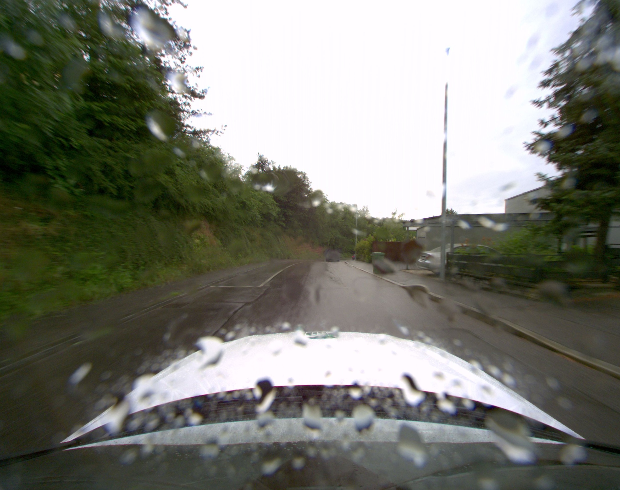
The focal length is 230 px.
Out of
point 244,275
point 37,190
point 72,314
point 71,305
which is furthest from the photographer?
point 244,275

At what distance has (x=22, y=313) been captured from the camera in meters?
4.32

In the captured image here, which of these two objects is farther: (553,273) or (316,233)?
(316,233)

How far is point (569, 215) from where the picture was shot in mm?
5212

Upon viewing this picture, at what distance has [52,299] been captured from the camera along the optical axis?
4.89 metres

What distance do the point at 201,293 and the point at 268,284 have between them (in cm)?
250

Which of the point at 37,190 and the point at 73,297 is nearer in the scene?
the point at 73,297

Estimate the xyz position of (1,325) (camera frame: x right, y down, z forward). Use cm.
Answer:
(-517, 133, 383)

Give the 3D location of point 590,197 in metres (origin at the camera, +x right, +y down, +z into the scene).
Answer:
(5.90, -0.96, 4.95)

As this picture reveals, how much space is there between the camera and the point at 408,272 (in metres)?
11.4

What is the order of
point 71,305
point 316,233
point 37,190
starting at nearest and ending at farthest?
point 71,305 → point 37,190 → point 316,233

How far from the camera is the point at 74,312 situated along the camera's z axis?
480 cm

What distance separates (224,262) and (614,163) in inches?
602

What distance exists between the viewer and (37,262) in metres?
5.15

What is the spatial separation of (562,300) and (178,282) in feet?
35.5

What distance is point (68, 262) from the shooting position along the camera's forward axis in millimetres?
5625

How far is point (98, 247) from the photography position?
6.48 metres

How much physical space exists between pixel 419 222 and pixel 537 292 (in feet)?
20.0

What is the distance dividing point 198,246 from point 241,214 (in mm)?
8902

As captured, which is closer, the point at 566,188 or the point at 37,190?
the point at 566,188

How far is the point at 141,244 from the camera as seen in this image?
7885 mm

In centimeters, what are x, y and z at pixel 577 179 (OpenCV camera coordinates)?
(623, -150, 548)

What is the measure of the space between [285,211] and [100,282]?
33.6 meters
